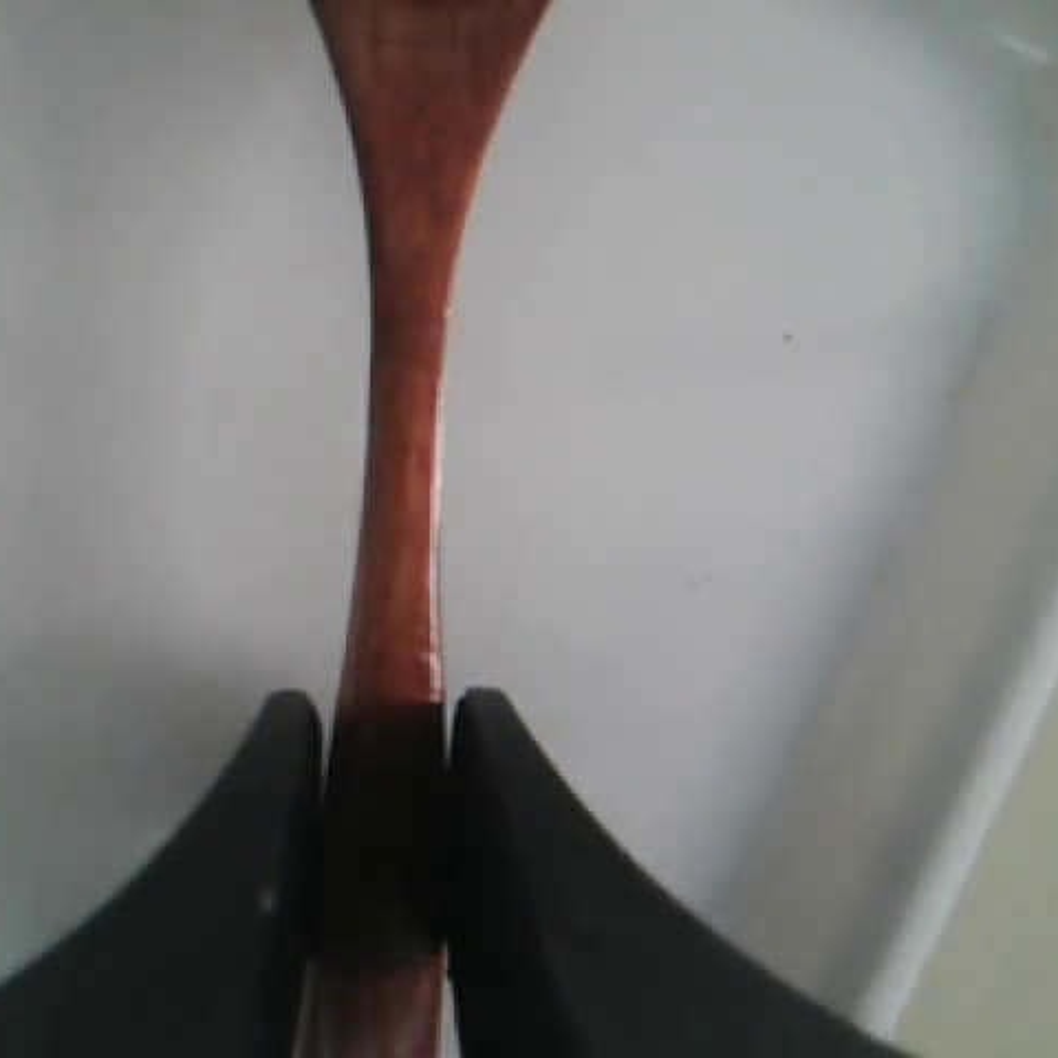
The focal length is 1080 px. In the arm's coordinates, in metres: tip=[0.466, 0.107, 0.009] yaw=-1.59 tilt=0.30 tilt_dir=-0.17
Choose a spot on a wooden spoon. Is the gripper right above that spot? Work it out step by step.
Wooden spoon: at (426, 67)
Where the gripper would land: (384, 770)
Error right in the image ≈ 0.002 m
Error up in the image ≈ 0.073 m
Image right, in the arm's axes = (cos(yaw), sin(yaw)) = (cos(-1.59), sin(-1.59)) = (-0.019, -1.000)
Image up, in the arm's axes = (-sin(yaw), cos(yaw)) = (1.000, -0.019)
Move = error right · image right + error up · image up = 0.002 · (-0.019, -1.000) + 0.073 · (1.000, -0.019) = (0.073, -0.003) m
New position = tip + move = (0.466, 0.107) + (0.073, -0.003) = (0.539, 0.104) m
Distance to move = √(0.073² + (-0.003)²) = 0.073 m
Lined up (within 0.02 m)? 0.073 ≥ 0.02, so no
